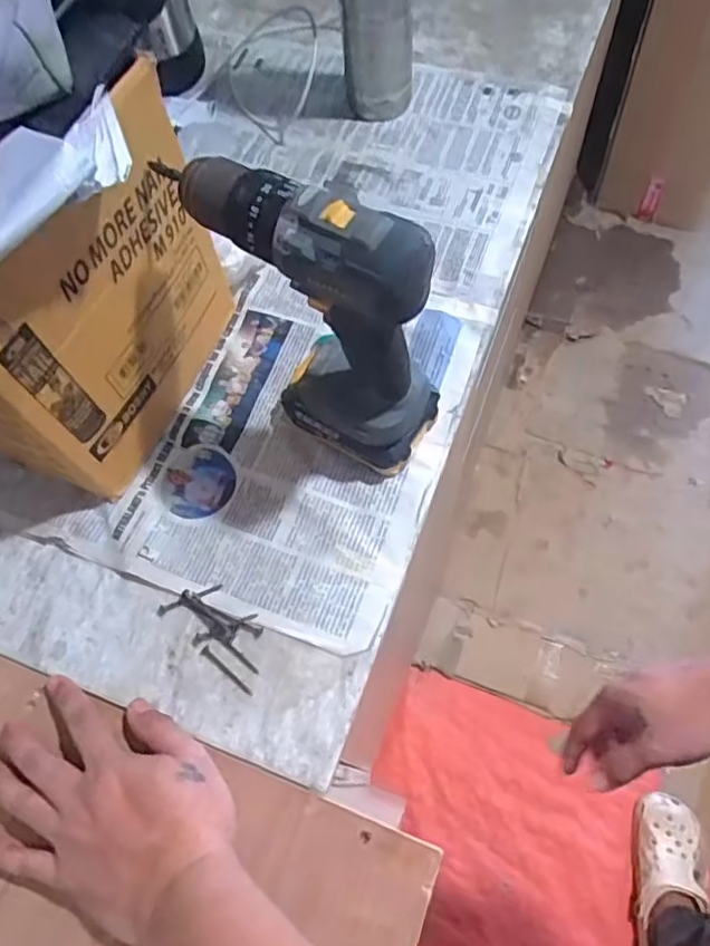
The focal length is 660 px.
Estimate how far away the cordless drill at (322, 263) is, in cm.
45.9
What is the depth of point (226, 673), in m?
0.471
